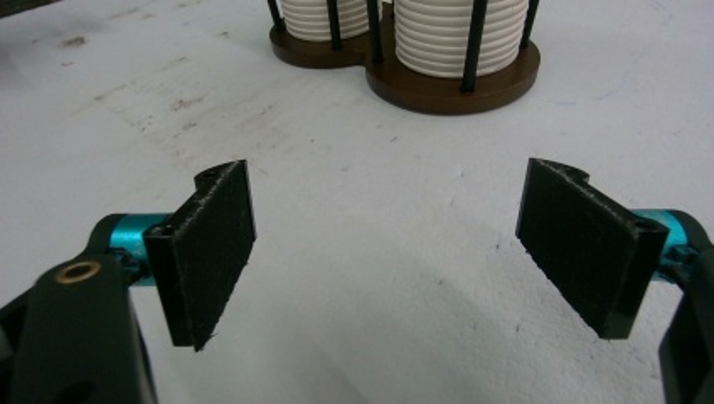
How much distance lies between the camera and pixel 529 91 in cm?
21.2

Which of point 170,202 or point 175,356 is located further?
point 170,202

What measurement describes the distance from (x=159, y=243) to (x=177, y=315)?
15 millimetres

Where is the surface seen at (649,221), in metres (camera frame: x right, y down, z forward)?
(0.058, 0.004, 0.072)

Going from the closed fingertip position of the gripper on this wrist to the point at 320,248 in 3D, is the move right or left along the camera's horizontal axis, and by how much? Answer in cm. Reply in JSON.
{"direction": "left", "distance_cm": 2.3}

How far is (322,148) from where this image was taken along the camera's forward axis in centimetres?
19.5

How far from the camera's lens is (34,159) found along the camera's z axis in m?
0.219

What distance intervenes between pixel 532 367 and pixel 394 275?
2.08 inches

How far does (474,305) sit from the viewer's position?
0.126 m

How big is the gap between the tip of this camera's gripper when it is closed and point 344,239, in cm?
4.3

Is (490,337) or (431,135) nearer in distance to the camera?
(490,337)

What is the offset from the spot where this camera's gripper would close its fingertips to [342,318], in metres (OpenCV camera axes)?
(-0.014, 0.034, 0.015)

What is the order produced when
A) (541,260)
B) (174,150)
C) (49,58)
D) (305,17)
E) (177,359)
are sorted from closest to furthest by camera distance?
1. (541,260)
2. (177,359)
3. (174,150)
4. (305,17)
5. (49,58)

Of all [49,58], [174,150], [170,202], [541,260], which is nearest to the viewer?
[541,260]

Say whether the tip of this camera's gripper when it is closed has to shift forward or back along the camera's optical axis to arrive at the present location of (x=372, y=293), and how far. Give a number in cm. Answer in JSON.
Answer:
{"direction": "forward", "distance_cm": 2.1}

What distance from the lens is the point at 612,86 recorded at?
0.677 feet

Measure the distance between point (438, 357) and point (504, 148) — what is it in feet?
0.360

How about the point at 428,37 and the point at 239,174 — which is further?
the point at 428,37

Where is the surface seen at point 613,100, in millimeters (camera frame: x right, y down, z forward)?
(140, -55, 197)

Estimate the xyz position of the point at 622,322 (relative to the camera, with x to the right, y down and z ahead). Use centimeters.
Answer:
(5.4, 2.5, 7.4)

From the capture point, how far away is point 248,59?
0.930 feet

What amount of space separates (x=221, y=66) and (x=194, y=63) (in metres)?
0.028

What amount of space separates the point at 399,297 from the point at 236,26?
31.1 cm

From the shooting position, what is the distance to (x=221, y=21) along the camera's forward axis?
0.350 metres

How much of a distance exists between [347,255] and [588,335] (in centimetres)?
8.6

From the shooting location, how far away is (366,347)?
4.71 inches

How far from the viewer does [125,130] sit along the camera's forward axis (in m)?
0.230
